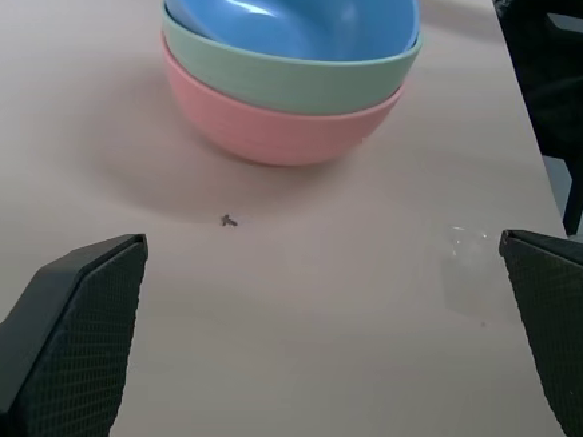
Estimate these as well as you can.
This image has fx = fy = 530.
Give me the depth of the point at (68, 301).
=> approx. 6.9 cm
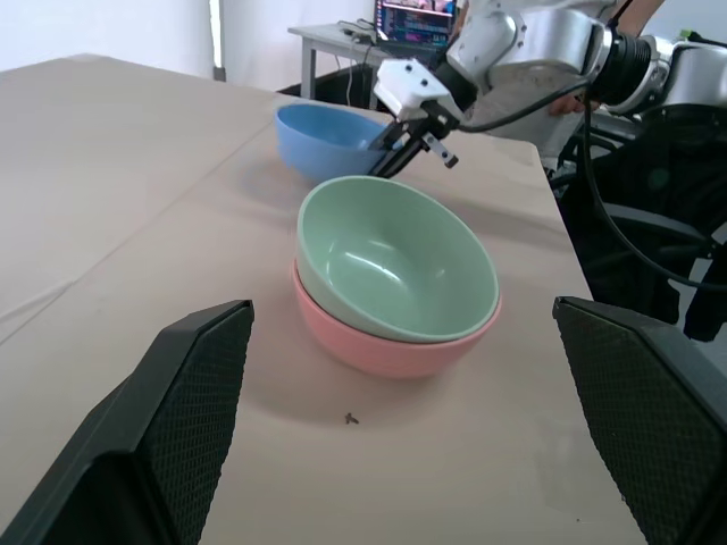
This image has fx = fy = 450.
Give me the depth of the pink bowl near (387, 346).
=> approx. 23.9 cm
